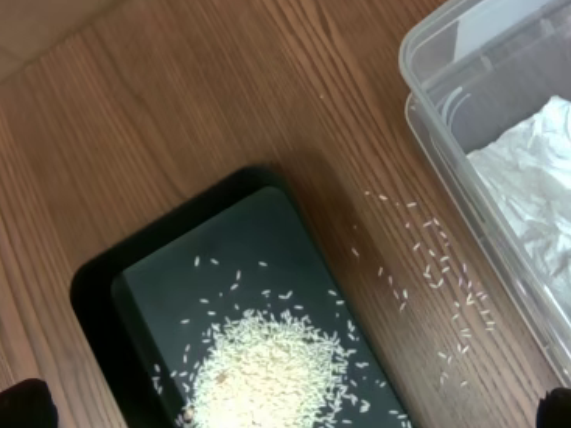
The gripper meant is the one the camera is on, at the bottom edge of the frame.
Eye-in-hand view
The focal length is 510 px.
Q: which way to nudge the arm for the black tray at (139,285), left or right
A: left
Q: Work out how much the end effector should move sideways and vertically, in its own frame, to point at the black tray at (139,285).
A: left by 5.1 in, down by 5.8 in
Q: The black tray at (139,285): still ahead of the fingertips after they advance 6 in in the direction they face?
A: yes
